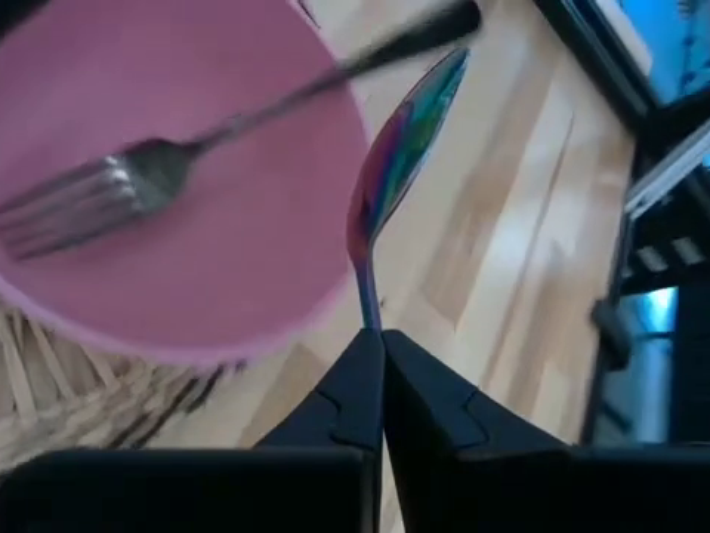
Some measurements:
**Question:** Can you see whether pixel x=278, y=188 or pixel x=595, y=394 is farther from the camera? Answer in a sentence.
**Answer:** Pixel x=595, y=394 is further.

**Question:** Which one is closer to the lens, pixel x=675, y=252 or pixel x=15, y=142, in this image? Answer in a sentence.
**Answer:** The closer one is pixel x=15, y=142.

**Question:** Would you say pixel x=55, y=34 sits under 3in away from the camera?
**Answer:** Nope

**Question:** How far is pixel x=150, y=65 from where the picture was taken? Report lengths in inches. Tell me briefly.
**Answer:** Roughly 8.0in from the viewpoint.

**Question:** What's the z-distance of pixel x=398, y=372 from the camera? Report lengths in inches. Answer in a sentence.
**Answer:** Its depth is about 3.3in.

**Question:** Could you work out the distance between pixel x=15, y=142 and pixel x=55, y=34? Report lengths in inches. Tell me briefly.
**Answer:** About 1.7in, straight-line.

